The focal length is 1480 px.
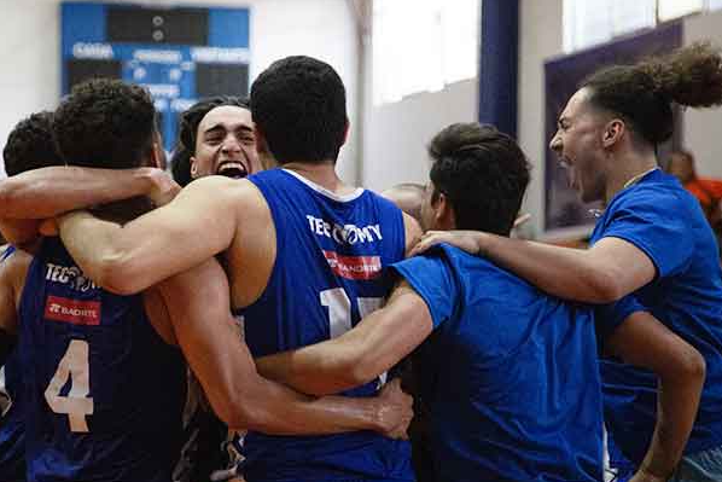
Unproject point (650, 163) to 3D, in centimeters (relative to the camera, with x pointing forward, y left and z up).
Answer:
(406, -78, 21)

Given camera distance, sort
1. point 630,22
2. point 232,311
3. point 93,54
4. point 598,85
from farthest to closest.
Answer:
1. point 93,54
2. point 630,22
3. point 598,85
4. point 232,311

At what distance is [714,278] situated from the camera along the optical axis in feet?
13.1

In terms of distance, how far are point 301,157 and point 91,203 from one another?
1.60ft

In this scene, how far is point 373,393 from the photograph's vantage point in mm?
3361

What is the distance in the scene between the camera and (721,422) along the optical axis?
409 centimetres

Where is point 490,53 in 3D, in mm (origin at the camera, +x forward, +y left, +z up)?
(17489, -1512, 2183)

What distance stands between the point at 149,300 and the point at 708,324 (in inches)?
60.9

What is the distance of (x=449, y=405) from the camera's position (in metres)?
3.37

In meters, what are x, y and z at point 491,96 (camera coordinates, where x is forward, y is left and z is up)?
(17.52, -1.53, 1.69)

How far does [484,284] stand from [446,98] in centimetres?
1560

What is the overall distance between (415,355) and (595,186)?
0.89 meters

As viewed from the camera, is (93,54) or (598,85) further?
(93,54)

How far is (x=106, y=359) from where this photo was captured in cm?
338

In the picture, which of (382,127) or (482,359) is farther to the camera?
(382,127)

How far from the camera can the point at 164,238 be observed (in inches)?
121

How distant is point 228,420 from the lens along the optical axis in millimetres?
3203

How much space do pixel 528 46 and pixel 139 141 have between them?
46.6 feet

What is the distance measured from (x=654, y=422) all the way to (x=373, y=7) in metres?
17.2

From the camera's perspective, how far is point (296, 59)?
3414 mm

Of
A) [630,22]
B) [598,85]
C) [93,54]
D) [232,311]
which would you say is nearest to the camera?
[232,311]

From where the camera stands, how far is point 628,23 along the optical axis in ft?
51.0

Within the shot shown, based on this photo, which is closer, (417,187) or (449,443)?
(449,443)
